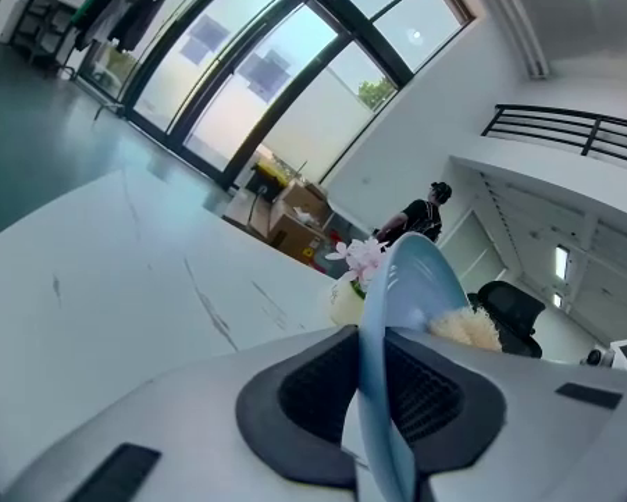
Operator: Point to a sponge.
Robot: [471, 326]
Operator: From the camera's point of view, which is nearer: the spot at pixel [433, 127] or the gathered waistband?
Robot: No gathered waistband visible.
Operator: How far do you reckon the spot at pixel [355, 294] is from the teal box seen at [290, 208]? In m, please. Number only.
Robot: Teal box not visible.
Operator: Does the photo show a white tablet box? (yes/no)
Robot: No.
Operator: Give me the range from the camera to the spot at pixel [414, 118]. In m, please. Number only.
Robot: 2.11
